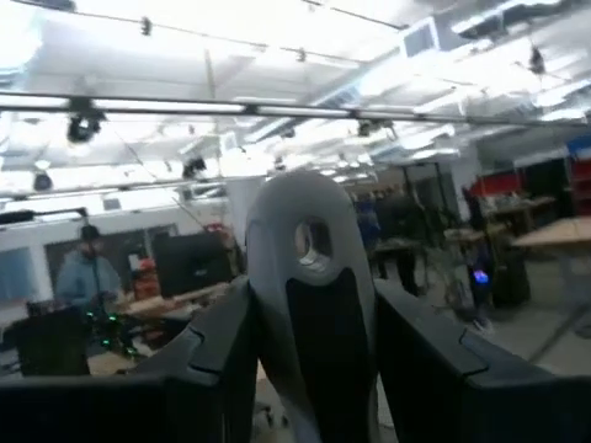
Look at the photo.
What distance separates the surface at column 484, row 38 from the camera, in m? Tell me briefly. About 3.65 m from the camera.
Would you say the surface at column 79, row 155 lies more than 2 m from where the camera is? Yes.
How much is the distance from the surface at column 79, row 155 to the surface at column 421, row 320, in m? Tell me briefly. Roughly 5.08 m in a straight line.
